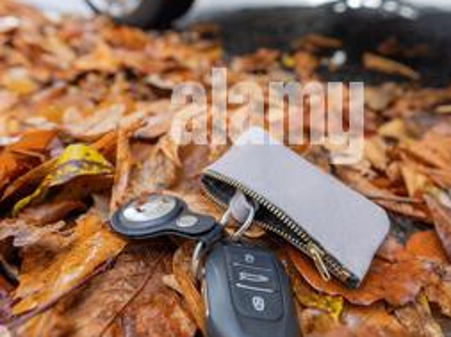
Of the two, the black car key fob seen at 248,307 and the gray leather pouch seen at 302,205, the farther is the gray leather pouch.
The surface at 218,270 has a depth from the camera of 275mm.
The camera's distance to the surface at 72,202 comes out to 355mm.
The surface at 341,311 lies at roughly 294mm from the camera.
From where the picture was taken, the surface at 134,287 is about 287mm away.
